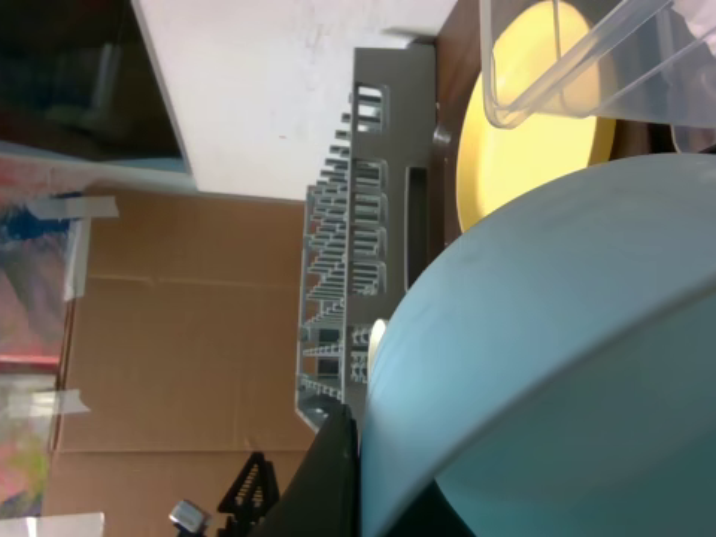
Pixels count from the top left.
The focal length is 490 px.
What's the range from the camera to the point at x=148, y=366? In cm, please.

109.0 cm.

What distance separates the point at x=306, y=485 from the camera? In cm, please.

6.9 cm.

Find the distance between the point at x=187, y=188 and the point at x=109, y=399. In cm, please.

51.0 cm.

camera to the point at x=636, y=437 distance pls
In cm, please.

13.4 cm.

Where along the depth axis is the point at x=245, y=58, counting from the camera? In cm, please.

65.1 cm.

